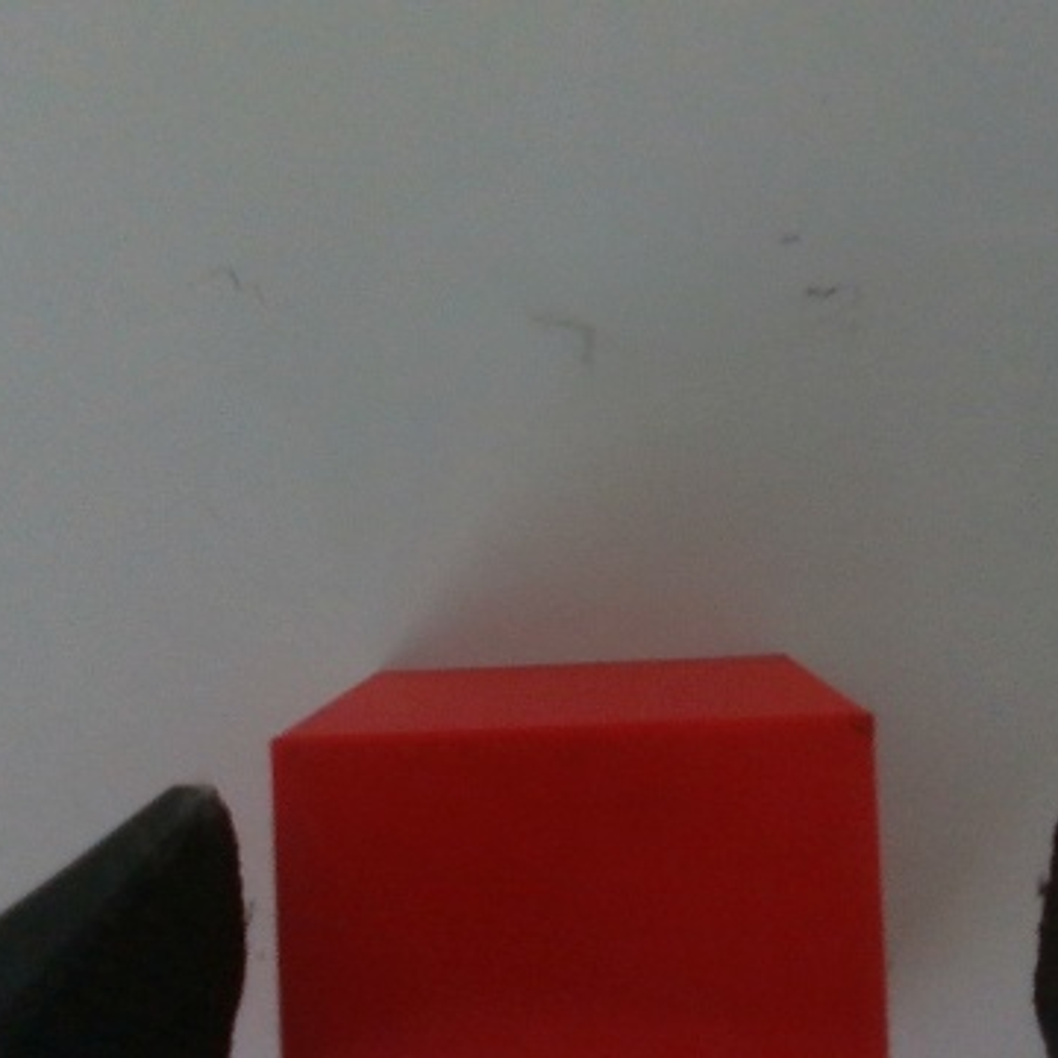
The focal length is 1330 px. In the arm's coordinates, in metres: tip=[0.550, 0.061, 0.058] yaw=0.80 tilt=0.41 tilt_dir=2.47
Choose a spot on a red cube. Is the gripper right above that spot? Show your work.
Red cube: at (580, 853)
Spot straight below the gripper: (648, 882)
Error right in the picture ≈ -0.006 m
Error up in the picture ≈ 0.004 m
Picture right, in the arm's axes = (cos(yaw), sin(yaw)) = (cos(0.80), sin(0.80)) = (0.697, 0.717)
Picture up, in the arm's axes = (-sin(yaw), cos(yaw)) = (-0.717, 0.697)
Move = error right * picture right + error up * picture up = -0.006 * (0.697, 0.717) + 0.004 * (-0.717, 0.697) = (-0.007, -0.002) m
Goal = tip + move = (0.550, 0.061) + (-0.007, -0.002) = (0.543, 0.059) m
Distance to move = sqrt((-0.007)^2 + (-0.002)^2) = 0.007 m
Lined up (within 0.02 m)? 0.007 < 0.02, so yes
